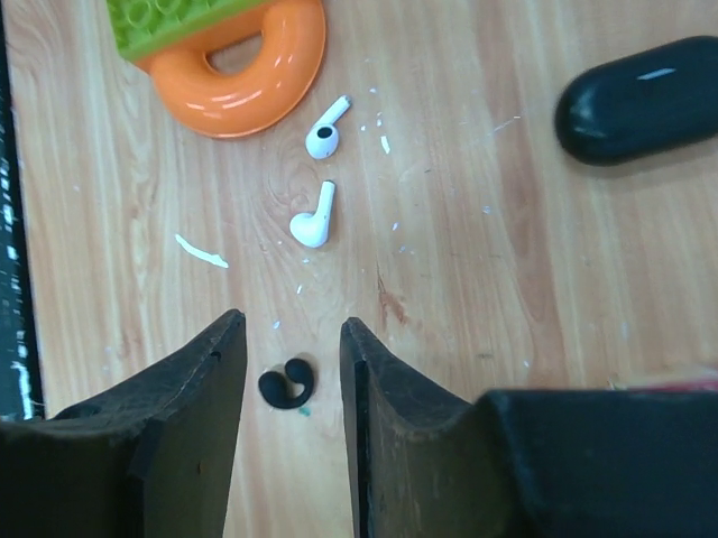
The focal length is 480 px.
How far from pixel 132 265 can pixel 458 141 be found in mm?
177

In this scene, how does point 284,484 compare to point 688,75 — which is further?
point 284,484

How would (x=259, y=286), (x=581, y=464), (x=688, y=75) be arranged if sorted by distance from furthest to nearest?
1. (x=259, y=286)
2. (x=688, y=75)
3. (x=581, y=464)

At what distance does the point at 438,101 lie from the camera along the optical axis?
0.730ft

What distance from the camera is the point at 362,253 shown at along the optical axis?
22.8 centimetres

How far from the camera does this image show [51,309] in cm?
25.8

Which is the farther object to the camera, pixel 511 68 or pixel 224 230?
pixel 224 230

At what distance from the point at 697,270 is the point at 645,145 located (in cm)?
5.7

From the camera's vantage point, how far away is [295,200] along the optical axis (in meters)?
0.233

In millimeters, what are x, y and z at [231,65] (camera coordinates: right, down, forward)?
(-65, -104, 239)

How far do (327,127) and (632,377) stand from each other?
16.6 centimetres

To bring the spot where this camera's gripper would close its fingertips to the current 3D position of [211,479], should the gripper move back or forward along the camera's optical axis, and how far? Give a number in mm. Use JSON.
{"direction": "back", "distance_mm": 48}

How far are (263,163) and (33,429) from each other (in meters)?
0.209

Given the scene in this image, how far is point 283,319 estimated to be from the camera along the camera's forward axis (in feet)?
0.768

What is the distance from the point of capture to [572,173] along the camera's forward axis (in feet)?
0.699

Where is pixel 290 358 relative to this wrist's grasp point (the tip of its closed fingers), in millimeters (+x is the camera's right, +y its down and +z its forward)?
(-13, 26, 86)

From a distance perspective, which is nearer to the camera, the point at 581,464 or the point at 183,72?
the point at 581,464

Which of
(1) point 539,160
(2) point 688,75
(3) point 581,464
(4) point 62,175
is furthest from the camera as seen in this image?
(4) point 62,175

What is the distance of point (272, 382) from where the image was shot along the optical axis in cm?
22.5

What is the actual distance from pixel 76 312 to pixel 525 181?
0.241 meters

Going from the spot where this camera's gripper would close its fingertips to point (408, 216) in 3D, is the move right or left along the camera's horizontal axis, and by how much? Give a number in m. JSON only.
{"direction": "right", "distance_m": 0.043}

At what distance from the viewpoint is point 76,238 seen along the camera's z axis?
25.5cm

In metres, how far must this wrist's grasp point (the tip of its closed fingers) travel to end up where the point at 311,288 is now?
0.084

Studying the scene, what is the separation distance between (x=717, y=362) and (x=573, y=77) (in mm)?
128

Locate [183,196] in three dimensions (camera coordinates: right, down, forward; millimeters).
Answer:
(-92, -38, 244)

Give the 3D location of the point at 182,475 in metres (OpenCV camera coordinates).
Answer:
(-0.030, 0.035, 0.078)

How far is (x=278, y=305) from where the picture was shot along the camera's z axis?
0.235 m
